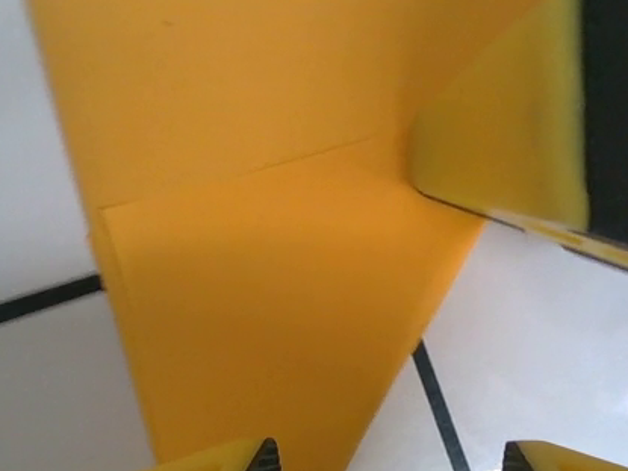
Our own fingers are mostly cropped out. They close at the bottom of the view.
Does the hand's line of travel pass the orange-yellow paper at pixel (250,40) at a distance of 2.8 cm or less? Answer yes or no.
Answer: No.
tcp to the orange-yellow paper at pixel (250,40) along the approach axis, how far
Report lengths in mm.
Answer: 72 mm.
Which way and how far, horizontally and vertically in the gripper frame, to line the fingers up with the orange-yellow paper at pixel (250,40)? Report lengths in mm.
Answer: Left 32 mm, then up 55 mm.
